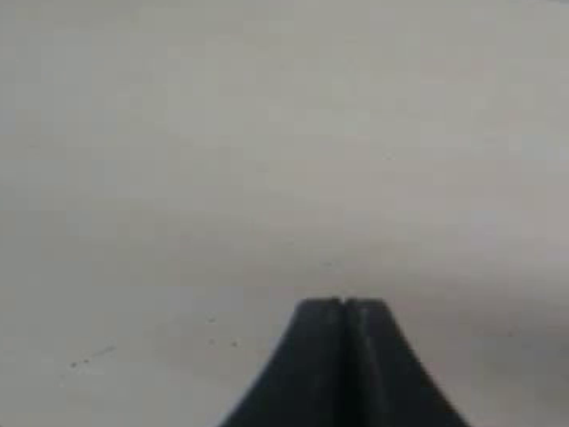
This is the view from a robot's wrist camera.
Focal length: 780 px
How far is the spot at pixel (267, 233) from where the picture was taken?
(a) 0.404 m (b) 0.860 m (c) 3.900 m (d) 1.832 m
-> a
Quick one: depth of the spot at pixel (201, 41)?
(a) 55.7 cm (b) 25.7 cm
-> a
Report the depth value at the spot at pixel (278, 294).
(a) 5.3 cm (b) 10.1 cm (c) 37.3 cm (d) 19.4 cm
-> c
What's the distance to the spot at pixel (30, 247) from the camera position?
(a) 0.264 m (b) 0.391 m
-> b
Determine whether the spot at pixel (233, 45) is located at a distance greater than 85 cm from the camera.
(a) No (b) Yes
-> a
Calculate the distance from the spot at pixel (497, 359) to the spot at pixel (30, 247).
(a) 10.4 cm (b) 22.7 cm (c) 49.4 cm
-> b
